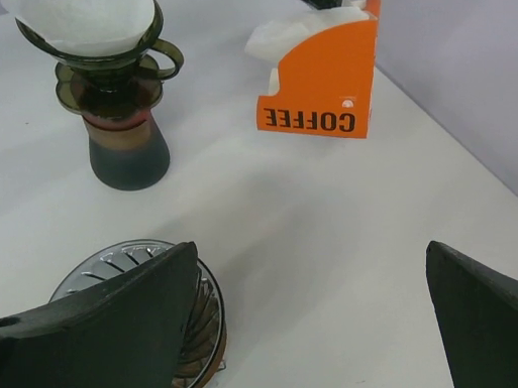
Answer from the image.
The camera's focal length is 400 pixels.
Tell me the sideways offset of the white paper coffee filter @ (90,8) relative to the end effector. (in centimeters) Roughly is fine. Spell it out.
Left eighteen centimetres.
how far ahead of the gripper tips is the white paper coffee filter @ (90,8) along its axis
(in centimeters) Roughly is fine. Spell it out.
Twenty-four centimetres.
